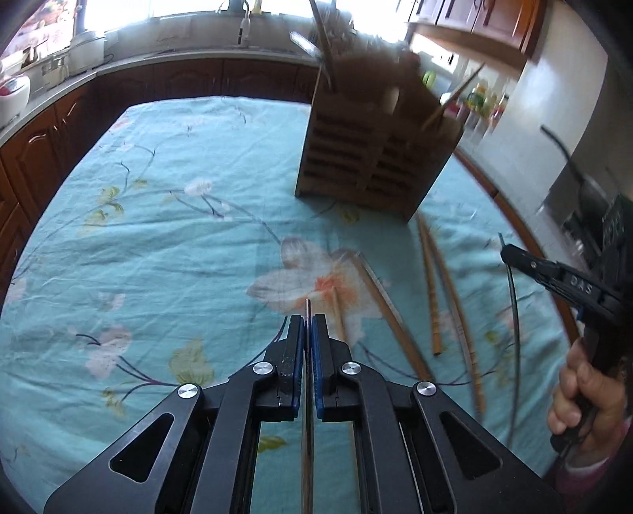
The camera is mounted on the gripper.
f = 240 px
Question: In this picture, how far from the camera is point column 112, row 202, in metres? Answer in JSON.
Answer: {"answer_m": 0.193}

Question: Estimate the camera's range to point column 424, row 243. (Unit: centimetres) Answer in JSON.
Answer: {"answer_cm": 25.2}

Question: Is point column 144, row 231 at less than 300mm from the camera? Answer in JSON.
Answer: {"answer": true}

